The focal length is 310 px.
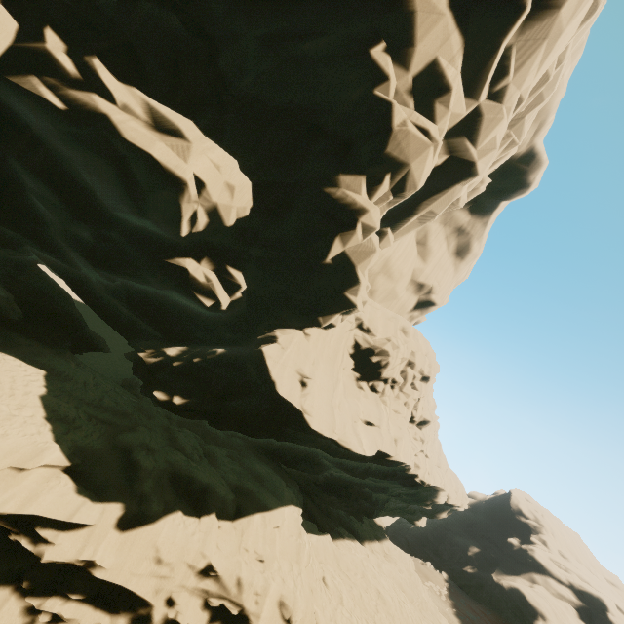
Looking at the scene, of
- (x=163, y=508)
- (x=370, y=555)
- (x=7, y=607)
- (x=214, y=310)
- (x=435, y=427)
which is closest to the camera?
(x=7, y=607)

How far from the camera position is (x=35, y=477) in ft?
30.5

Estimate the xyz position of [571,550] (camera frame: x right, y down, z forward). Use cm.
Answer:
(4513, 4140, 5419)

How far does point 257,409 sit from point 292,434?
1.92 m

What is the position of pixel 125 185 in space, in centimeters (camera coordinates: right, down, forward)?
(-602, -407, 1005)

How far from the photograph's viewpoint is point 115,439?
1248 centimetres

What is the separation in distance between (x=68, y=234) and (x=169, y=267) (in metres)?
4.48

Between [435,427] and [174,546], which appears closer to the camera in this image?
[174,546]

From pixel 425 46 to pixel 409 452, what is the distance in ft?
57.5

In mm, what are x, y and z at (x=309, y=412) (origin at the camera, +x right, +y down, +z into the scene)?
(-92, 3818, 11805)

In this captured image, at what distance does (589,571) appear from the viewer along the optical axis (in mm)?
49469

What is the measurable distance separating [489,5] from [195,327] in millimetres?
19086

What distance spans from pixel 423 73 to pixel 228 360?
570 inches

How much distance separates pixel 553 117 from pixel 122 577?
34551 mm

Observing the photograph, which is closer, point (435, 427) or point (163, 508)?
point (163, 508)

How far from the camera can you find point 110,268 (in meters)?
13.4

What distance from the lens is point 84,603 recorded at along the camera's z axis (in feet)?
30.4

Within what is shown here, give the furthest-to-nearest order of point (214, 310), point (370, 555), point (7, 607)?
point (370, 555) > point (214, 310) > point (7, 607)

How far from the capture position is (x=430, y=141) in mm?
13359

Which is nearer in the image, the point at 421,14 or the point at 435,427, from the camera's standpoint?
the point at 421,14

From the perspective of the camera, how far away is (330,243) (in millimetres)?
14102

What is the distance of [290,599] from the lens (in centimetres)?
1138

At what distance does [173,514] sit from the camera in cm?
1145
